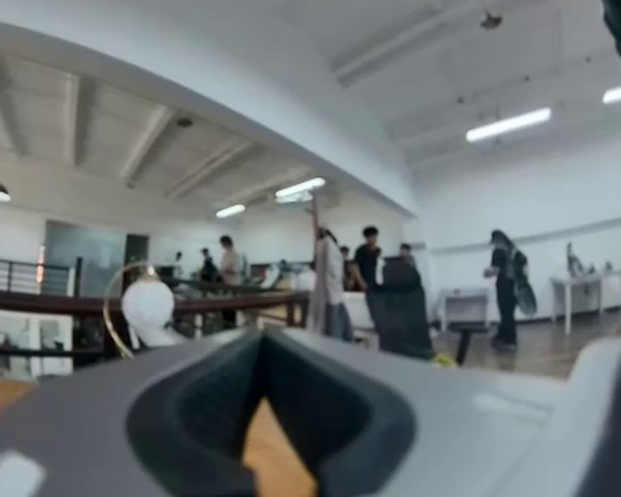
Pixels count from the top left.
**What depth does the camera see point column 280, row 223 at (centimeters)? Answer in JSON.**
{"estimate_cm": 591.8}

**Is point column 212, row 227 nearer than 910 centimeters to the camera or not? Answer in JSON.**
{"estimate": true}

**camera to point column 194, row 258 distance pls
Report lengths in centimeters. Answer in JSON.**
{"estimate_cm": 592.2}

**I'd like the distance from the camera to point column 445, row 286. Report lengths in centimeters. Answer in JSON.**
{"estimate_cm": 449.4}

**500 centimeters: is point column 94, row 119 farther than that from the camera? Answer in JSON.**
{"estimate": false}

